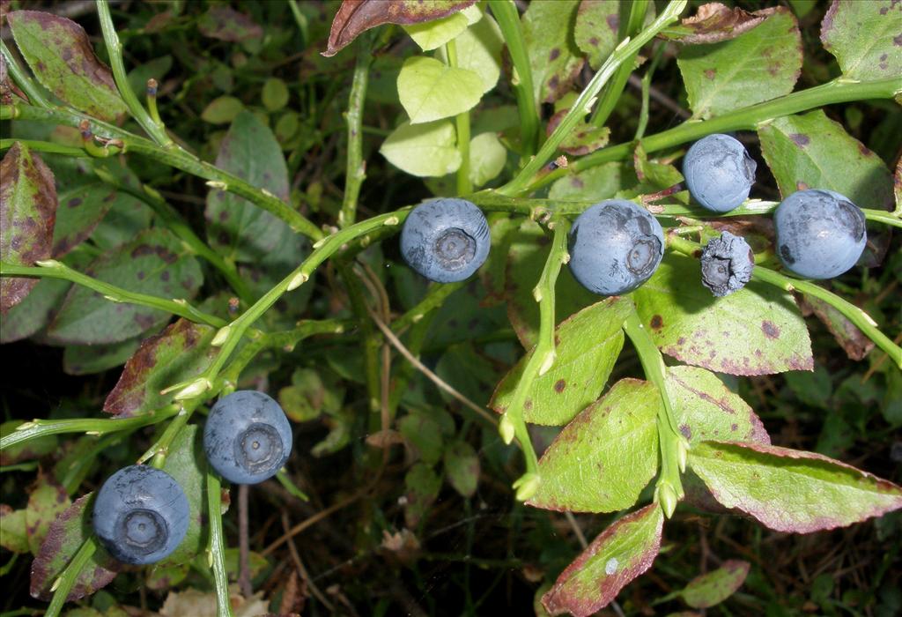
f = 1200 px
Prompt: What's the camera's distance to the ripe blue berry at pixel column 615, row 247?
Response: About 8.7 centimeters.

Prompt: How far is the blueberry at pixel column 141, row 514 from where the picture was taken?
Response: About 9.7 centimeters.

